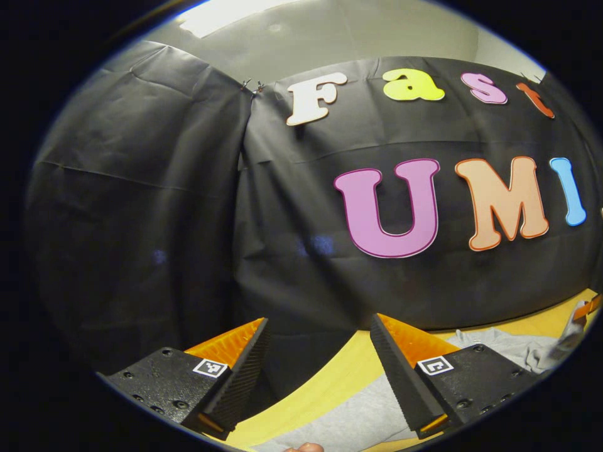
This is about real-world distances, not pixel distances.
A straight line from the spot at pixel 254,169 to the spot at pixel 206,129 would be 24.5 centimeters long.
As for the spot at pixel 265,142 and the spot at pixel 206,129, the farther away is the spot at pixel 265,142.
Looking through the camera, the spot at pixel 477,248 is about 40.6 centimeters away.
Relative to the camera, the spot at pixel 421,225 sits at a depth of 48.7 centimeters.
The estimated depth of the spot at pixel 254,169 from the camera is 69.4 centimeters.
The spot at pixel 210,93 sits 52.6 centimeters from the camera.
Along the camera's viewing axis, the spot at pixel 312,239 is 64.0 centimeters out.
From the spot at pixel 312,239 to the spot at pixel 477,248 it is 51.6 centimeters.
